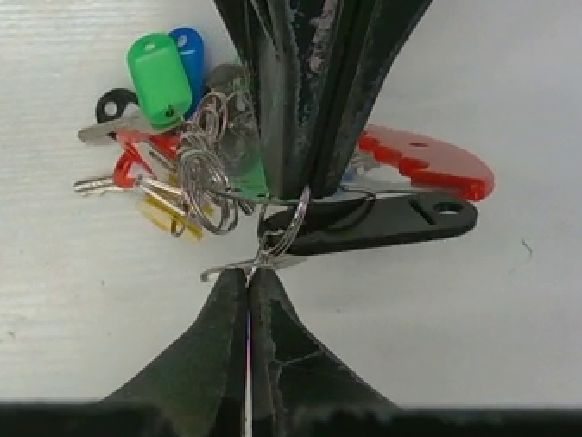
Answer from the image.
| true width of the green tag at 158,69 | 2.0 cm. |
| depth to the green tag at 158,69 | 27.2 cm. |
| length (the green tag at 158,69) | 3.7 cm. |
